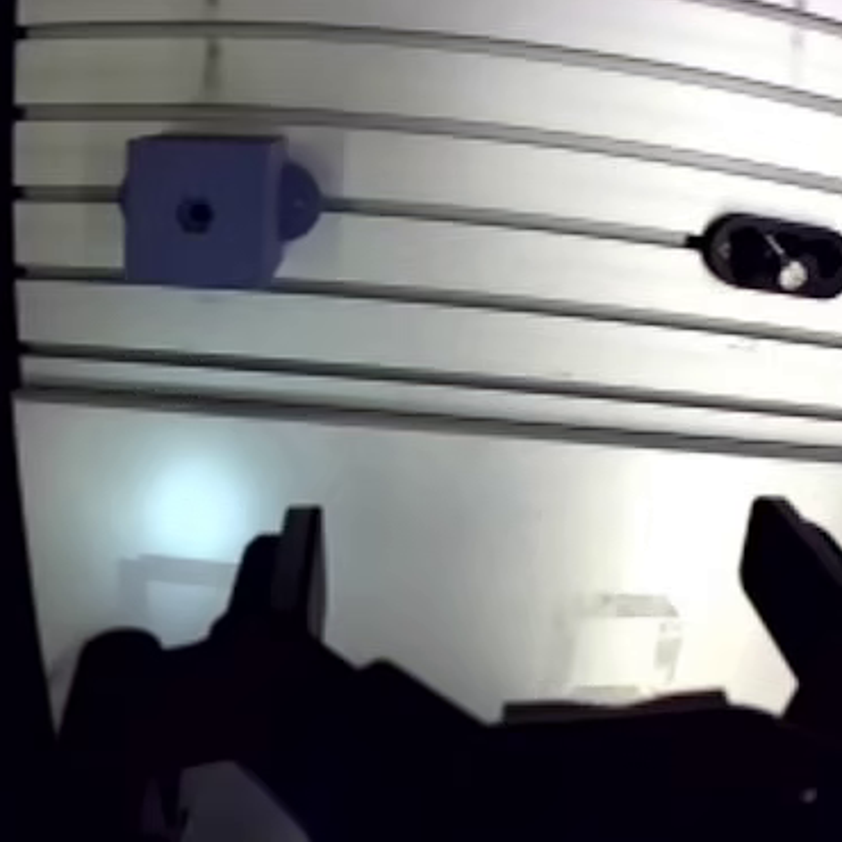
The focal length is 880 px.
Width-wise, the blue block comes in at 77 millimeters.
